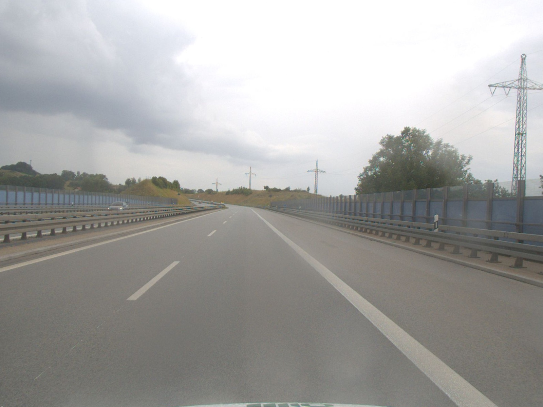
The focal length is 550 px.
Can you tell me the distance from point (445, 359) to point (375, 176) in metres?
43.8

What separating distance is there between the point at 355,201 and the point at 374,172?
10.0m

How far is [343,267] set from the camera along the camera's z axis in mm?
13560

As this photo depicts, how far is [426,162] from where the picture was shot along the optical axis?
48673 millimetres

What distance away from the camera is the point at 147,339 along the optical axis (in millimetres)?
6123

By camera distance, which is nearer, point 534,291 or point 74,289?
point 74,289

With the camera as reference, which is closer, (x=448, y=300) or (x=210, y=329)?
(x=210, y=329)

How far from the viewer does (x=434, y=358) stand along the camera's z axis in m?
5.64

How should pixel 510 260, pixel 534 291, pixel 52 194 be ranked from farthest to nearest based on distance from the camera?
pixel 52 194 → pixel 510 260 → pixel 534 291

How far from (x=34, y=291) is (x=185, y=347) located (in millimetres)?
4592

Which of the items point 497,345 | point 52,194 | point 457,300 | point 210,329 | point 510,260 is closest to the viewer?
point 497,345

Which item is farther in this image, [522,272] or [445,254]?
[445,254]

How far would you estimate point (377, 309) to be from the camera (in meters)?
8.09

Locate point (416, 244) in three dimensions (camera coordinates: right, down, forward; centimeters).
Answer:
(555, 149, 2117)

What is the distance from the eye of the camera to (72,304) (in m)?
8.10

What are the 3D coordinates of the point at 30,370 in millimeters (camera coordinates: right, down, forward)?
(-2175, 1439, 4912)

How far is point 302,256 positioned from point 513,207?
6505mm

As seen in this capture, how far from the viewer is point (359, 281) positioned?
11177 millimetres

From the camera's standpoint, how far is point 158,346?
5801 millimetres

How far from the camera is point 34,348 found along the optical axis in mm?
5615

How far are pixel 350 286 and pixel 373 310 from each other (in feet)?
7.84

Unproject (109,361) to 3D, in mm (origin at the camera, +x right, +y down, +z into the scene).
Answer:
(-1587, 1472, 5334)

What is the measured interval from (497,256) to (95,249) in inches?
494
